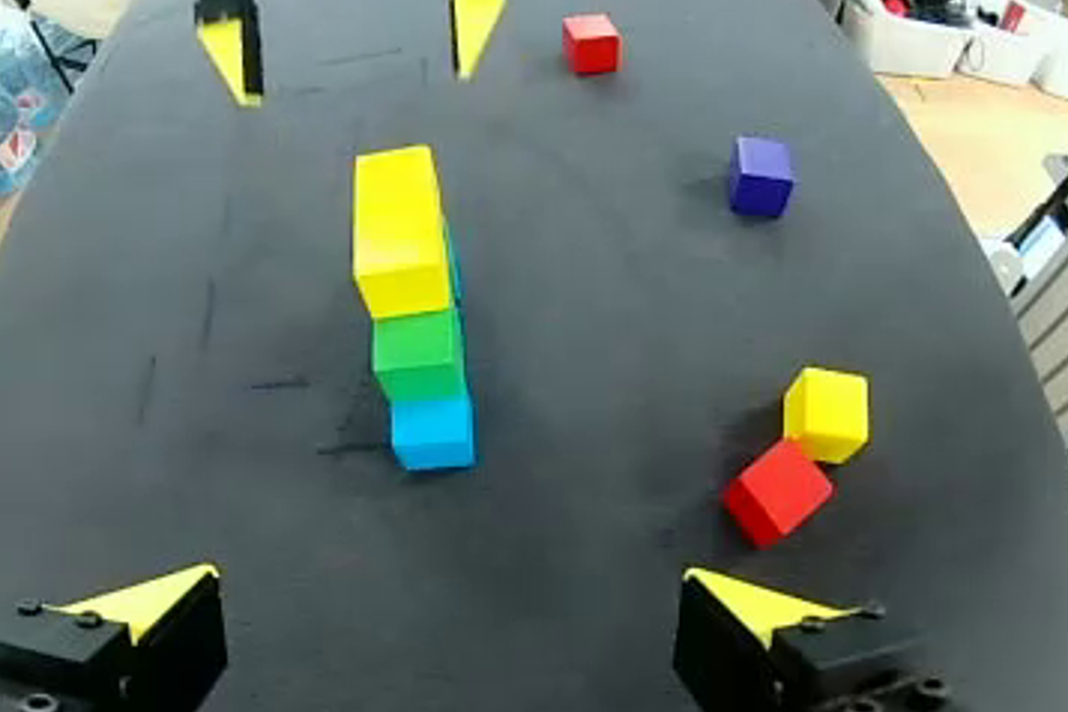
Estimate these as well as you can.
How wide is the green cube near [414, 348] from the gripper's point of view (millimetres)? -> 33 millimetres
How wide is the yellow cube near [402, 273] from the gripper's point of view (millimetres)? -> 33 millimetres
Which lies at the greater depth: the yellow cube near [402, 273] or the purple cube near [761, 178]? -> The purple cube
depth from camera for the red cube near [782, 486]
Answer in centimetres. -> 21.4 centimetres
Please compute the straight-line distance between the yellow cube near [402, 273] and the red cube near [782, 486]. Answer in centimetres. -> 16.5 centimetres
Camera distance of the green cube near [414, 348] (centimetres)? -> 23.1 centimetres
